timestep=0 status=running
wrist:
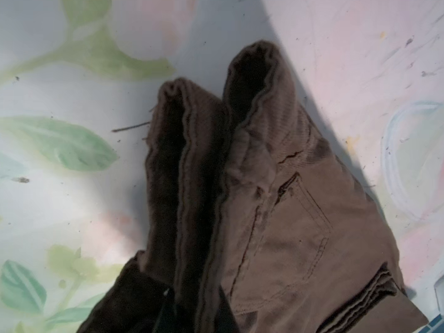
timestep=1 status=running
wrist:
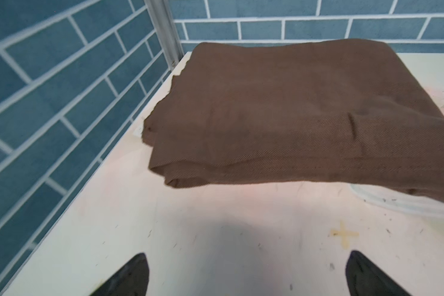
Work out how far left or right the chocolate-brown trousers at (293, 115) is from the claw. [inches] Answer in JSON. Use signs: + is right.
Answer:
{"right_in": 2.2}
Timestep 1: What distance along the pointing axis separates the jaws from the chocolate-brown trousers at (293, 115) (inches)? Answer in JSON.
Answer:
{"answer_in": 6.2}
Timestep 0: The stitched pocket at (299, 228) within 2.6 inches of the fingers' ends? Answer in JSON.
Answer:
{"answer": false}
